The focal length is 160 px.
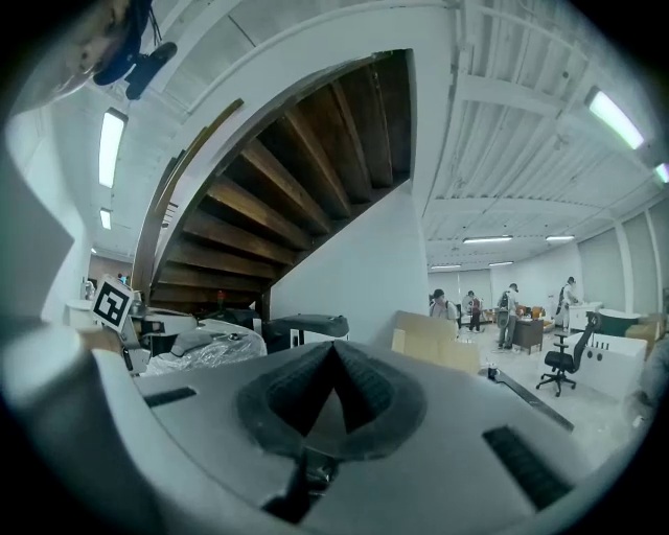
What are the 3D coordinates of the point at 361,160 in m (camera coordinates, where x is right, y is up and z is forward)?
(0.197, 0.783, 1.036)

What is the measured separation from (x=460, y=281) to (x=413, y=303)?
4.840 meters

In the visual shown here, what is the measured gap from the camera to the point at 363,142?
987 mm

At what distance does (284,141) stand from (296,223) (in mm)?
732

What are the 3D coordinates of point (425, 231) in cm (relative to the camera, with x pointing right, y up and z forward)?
(193.5, 72.0, 302.3)

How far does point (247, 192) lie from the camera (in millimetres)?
869

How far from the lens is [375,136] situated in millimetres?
920

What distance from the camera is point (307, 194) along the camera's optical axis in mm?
1162

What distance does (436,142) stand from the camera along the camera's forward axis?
2.854 ft

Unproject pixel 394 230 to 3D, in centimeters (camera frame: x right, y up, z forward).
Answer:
(60.0, 35.1, 149.8)

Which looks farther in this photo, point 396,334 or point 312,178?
point 312,178

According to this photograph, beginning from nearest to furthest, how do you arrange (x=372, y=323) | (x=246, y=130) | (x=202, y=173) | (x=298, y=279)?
(x=246, y=130), (x=202, y=173), (x=372, y=323), (x=298, y=279)

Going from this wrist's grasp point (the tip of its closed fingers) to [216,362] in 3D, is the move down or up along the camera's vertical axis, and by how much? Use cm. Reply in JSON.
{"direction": "down", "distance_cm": 30.0}

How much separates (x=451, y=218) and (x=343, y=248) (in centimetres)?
223.0

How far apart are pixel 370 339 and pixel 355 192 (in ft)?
4.657

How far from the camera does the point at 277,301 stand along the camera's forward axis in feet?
5.876

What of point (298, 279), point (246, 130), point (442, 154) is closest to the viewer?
point (246, 130)

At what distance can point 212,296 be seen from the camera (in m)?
1.360

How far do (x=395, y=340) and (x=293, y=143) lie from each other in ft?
4.119

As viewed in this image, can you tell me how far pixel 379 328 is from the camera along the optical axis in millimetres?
1427

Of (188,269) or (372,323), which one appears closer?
(188,269)

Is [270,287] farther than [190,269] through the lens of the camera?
Yes

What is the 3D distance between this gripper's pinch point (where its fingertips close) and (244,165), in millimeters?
916

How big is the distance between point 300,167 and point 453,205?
7.172 feet

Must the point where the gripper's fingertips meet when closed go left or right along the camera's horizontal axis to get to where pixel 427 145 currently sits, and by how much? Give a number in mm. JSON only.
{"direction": "right", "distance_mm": 704}

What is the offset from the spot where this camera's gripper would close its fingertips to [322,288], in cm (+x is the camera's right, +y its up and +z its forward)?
(-12.2, -19.6, 153.1)

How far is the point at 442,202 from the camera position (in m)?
1.916
